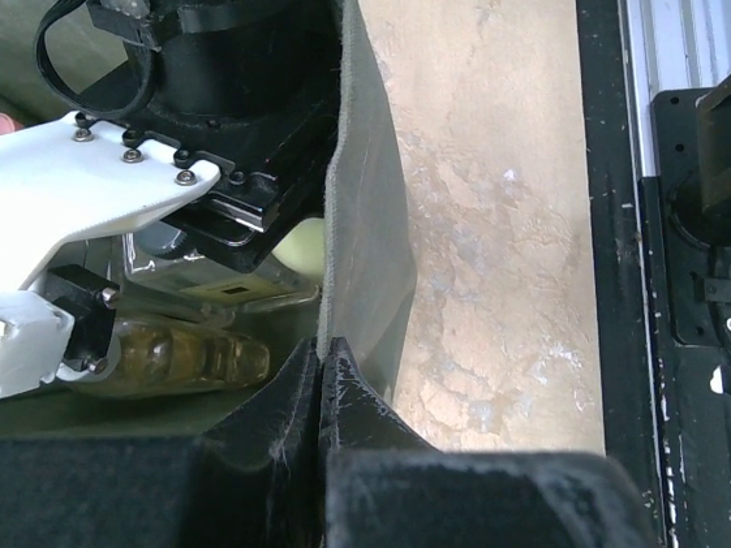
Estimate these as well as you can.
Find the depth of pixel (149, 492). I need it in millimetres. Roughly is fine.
31

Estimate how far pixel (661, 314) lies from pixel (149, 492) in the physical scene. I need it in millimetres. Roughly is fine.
419

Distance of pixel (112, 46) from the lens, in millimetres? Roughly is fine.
265

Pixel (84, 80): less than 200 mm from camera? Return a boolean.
False

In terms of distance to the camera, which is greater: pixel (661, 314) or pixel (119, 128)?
pixel (661, 314)

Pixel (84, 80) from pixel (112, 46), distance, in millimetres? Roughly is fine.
43

